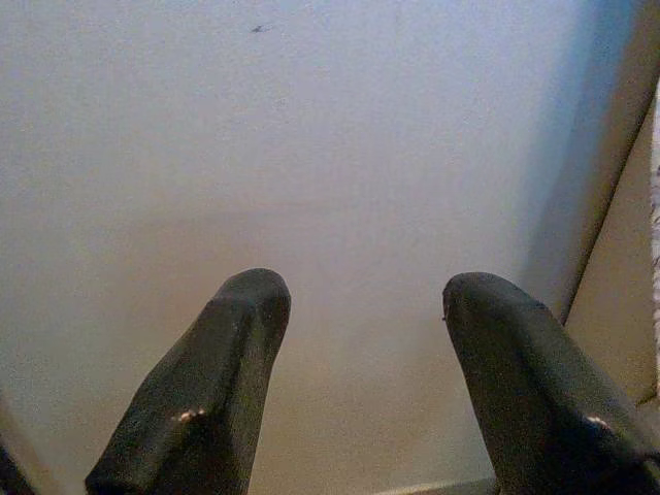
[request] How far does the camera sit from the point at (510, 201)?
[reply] Around 18.5 inches.
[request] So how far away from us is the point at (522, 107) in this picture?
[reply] I'd estimate 16.3 inches.
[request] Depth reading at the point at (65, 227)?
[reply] Estimated at 16.0 inches.
